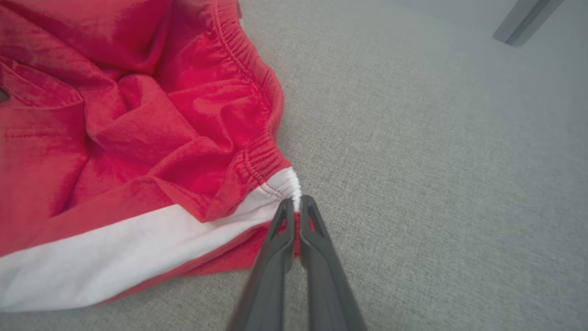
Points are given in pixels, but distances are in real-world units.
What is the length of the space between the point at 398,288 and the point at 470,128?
137 millimetres

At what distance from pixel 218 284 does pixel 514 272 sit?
6.53 inches

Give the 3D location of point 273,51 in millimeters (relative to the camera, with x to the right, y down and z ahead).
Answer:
(-17, -97, 194)

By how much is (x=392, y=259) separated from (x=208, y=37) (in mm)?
194

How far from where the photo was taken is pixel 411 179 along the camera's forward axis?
14.6 cm

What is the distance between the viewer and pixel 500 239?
0.13 m

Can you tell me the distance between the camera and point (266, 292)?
0.187 ft

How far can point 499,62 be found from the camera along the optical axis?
0.762 ft

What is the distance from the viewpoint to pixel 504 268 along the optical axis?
125 millimetres

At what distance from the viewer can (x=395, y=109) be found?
174mm

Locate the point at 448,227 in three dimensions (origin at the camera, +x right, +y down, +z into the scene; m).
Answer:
(0.093, 0.038, 0.134)

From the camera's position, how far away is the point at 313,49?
0.659 feet

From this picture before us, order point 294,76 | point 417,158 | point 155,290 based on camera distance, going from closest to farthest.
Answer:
point 155,290
point 417,158
point 294,76

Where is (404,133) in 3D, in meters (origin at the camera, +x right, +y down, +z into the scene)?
(0.081, -0.022, 0.164)

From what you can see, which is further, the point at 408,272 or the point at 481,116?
the point at 481,116

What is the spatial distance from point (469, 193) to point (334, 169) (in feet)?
0.30

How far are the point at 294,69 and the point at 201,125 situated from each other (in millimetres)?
93

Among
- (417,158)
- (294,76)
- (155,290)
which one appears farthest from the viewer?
(294,76)

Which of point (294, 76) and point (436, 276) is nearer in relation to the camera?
point (436, 276)

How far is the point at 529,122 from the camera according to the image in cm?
18.9

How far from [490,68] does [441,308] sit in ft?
0.79

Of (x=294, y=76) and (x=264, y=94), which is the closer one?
(x=264, y=94)

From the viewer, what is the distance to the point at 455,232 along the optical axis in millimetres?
133
